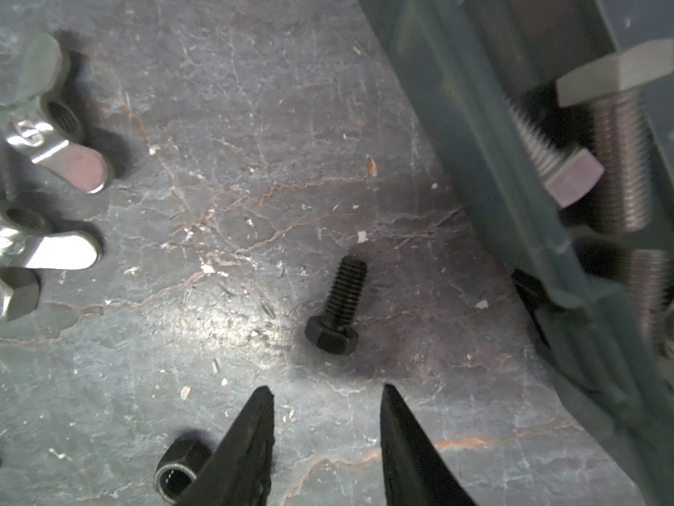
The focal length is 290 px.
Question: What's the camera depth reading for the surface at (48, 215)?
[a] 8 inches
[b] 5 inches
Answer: [b] 5 inches

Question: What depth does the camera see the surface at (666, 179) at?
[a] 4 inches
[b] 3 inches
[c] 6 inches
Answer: [a] 4 inches

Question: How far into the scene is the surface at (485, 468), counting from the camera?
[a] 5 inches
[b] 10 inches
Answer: [a] 5 inches

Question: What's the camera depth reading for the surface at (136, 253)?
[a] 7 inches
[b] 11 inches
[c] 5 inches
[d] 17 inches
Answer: [c] 5 inches

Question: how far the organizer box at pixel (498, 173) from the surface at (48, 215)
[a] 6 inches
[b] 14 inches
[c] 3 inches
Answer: [a] 6 inches

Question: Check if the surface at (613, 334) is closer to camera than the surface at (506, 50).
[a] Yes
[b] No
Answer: [a] Yes

